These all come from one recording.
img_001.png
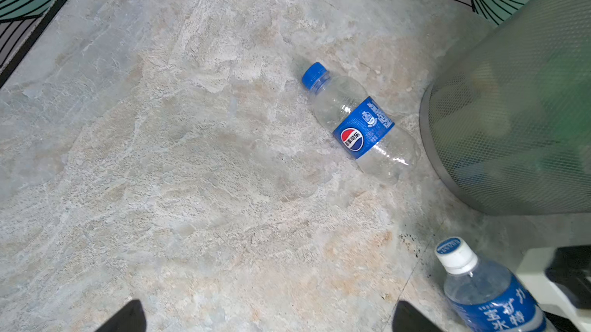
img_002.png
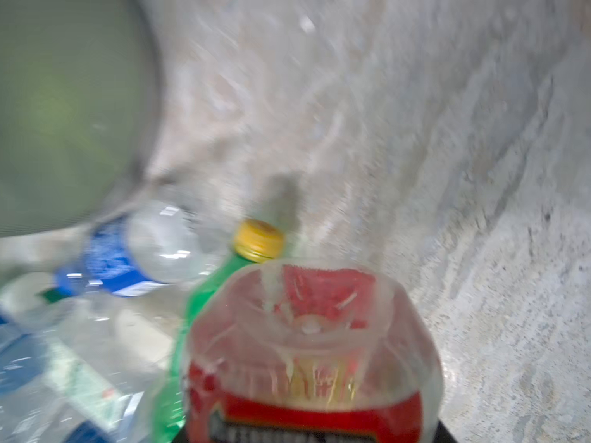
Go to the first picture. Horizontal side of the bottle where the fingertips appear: left
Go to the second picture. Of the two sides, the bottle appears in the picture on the left.
